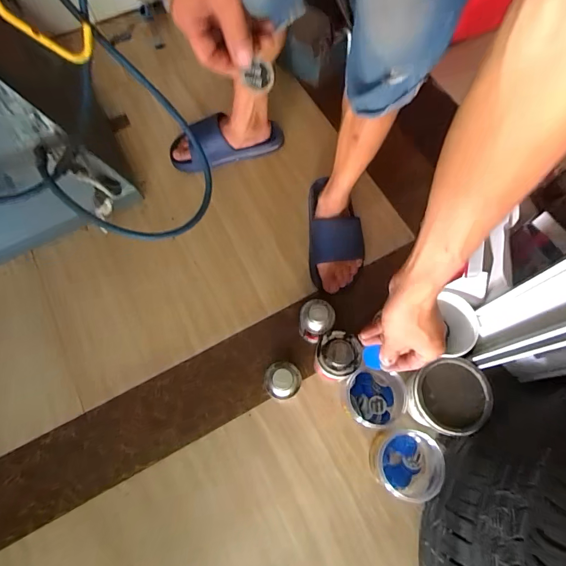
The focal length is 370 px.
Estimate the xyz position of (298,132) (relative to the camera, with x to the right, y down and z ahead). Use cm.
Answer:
(4.2, -40.2, 97.6)

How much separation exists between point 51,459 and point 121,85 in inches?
38.39

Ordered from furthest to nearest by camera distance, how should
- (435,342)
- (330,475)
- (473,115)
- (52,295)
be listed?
(52,295) > (330,475) > (435,342) > (473,115)

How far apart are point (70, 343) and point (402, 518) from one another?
2.448 ft

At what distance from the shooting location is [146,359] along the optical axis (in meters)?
0.785

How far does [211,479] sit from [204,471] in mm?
19

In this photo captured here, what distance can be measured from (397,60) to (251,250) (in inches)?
19.41

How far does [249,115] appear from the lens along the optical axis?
32.37 inches

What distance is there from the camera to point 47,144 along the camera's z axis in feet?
2.390

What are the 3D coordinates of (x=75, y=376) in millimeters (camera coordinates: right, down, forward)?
(-430, 195, 760)

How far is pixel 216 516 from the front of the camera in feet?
2.124

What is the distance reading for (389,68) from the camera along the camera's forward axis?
511 mm

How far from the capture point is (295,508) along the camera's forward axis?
2.188 ft

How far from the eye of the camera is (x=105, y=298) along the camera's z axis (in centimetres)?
83.5

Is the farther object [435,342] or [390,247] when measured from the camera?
[390,247]

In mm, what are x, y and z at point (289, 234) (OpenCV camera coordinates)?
(15, -116, 878)

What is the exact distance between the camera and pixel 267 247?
0.869 m

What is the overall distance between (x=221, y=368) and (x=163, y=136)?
66.2 centimetres

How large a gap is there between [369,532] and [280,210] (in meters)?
0.690

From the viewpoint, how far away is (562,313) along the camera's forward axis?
21.38 inches

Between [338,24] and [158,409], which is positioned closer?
[158,409]

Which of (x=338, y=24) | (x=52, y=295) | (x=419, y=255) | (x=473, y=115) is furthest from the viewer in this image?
(x=338, y=24)

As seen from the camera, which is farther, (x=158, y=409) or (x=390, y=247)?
(x=390, y=247)
